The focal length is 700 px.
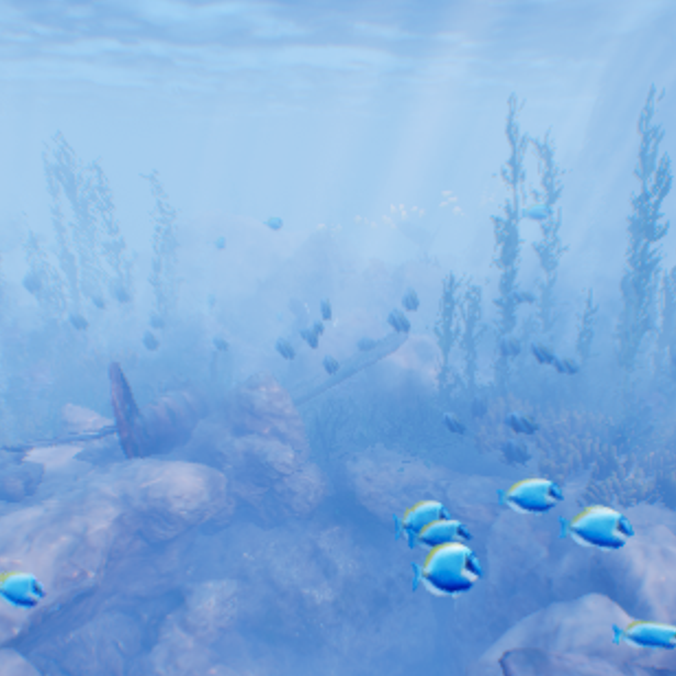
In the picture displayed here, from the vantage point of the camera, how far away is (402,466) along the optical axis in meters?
17.1

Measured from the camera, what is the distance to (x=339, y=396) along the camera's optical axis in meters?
22.1

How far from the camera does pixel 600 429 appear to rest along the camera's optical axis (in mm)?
16987

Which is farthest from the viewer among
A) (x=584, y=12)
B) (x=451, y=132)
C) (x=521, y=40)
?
(x=451, y=132)

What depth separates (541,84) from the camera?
51181 millimetres

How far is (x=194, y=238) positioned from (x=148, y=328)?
12.1m

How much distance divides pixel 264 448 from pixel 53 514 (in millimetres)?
4599

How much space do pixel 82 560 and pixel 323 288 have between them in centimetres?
2249

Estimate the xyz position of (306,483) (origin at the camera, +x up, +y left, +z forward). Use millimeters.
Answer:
(-3501, 739, 16143)

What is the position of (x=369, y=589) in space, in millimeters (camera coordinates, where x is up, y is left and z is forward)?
(-6069, -761, 15985)

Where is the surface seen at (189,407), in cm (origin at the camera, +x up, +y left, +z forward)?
(-183, 362, 1742)

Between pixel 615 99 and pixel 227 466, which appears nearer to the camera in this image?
pixel 227 466

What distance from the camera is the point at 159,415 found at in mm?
15044

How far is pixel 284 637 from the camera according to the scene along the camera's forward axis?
52.5 ft

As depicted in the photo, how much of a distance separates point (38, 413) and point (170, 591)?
8.36 meters

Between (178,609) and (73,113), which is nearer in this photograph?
(178,609)

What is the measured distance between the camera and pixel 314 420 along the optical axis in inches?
752

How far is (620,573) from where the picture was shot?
440 inches

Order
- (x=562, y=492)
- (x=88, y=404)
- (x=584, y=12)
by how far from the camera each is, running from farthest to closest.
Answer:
(x=584, y=12) > (x=88, y=404) > (x=562, y=492)

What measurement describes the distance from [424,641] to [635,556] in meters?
6.76

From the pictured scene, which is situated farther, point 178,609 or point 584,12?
point 584,12

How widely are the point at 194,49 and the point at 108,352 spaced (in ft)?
57.8

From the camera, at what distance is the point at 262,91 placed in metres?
51.7
